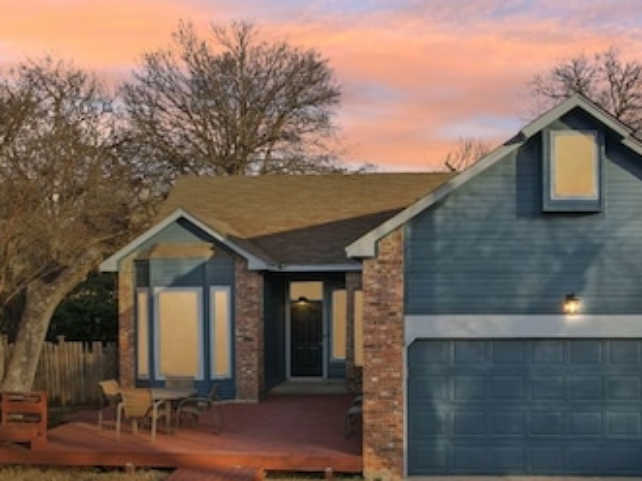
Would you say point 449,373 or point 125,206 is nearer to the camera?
point 449,373

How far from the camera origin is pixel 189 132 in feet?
113

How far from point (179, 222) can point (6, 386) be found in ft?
17.0

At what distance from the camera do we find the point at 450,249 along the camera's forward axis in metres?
11.3

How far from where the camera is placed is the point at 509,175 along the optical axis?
11.3 metres

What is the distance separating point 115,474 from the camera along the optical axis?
38.4 feet

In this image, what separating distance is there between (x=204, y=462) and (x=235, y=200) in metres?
9.81

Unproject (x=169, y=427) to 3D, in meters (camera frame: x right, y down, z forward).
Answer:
(-2.53, 3.15, 13.48)

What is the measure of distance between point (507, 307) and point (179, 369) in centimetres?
801

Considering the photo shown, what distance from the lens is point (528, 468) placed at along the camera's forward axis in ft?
36.2

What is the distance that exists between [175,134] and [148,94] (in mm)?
2148

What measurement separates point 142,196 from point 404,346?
21624 mm

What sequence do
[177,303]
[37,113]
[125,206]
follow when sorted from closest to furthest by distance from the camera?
[177,303]
[37,113]
[125,206]

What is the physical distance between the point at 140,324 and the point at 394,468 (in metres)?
7.69

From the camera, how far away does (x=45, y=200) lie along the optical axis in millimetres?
20813

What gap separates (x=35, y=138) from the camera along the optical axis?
70.0ft

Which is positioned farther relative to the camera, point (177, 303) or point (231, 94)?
point (231, 94)

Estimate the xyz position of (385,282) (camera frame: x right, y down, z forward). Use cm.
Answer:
(91, 59, 1128)

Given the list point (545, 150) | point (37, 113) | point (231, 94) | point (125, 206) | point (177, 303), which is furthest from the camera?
point (231, 94)

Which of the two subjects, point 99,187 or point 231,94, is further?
point 231,94

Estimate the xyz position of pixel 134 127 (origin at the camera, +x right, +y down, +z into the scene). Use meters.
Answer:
(-7.43, -4.50, 33.32)

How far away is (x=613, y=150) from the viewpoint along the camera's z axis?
440 inches

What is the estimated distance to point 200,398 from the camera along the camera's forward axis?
1506cm
